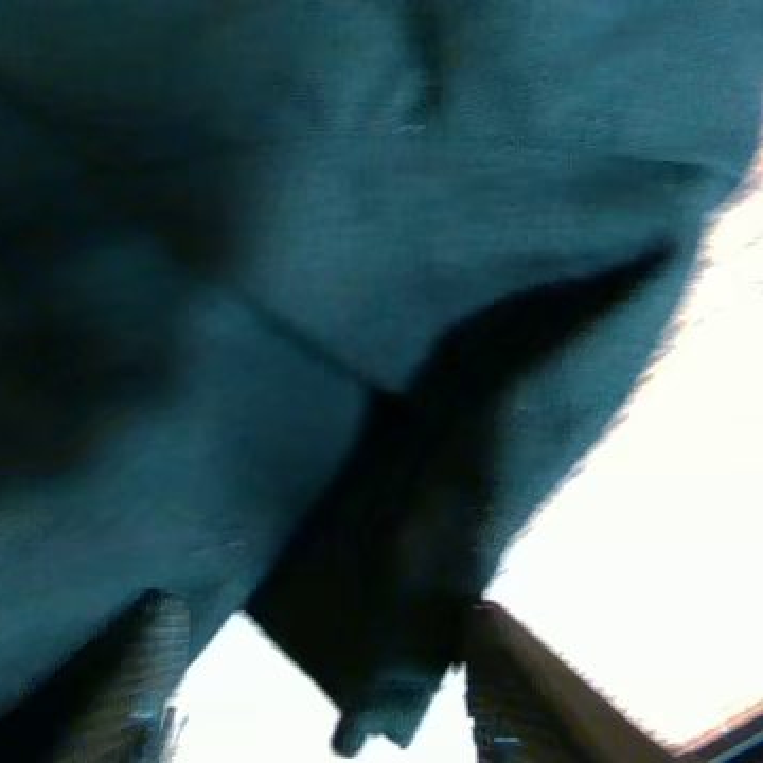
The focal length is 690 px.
Before approaching the garment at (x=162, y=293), the arm must first move 27 mm to the left and 34 mm up.
The fingertips would draw level with the garment after a forward move of 41 mm.
